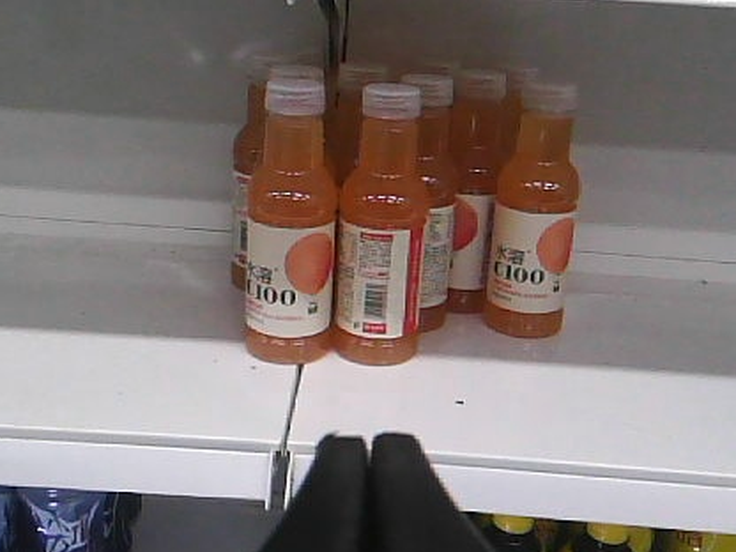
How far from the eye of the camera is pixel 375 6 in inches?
30.49

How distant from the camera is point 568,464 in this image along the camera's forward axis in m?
0.533

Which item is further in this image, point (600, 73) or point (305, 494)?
point (600, 73)

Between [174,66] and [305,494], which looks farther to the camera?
[174,66]

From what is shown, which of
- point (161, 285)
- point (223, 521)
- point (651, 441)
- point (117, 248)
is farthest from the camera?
point (223, 521)

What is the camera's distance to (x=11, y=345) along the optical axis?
2.067 feet

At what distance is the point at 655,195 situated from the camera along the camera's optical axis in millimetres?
819

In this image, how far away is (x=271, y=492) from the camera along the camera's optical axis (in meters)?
0.530

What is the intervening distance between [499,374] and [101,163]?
430mm

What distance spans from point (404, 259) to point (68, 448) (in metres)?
0.247

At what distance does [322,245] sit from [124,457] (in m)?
0.190

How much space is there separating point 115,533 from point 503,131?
1.636 feet

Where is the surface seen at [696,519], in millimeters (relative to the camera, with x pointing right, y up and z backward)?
(197, -146, -530)

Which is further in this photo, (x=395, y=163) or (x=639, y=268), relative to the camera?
(x=639, y=268)

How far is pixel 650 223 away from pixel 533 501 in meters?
0.389

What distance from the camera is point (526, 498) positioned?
529mm

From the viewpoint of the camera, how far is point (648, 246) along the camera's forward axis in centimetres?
83.5

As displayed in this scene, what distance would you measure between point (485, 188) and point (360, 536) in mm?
619

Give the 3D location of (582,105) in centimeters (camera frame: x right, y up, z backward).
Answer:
(19.4, 15.4, -79.5)

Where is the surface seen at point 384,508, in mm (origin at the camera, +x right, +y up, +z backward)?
(2, -25, -95)

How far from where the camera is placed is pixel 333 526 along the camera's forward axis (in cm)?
9.1

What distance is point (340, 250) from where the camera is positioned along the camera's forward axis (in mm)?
617

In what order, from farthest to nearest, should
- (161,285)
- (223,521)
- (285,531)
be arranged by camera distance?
(223,521) > (161,285) > (285,531)
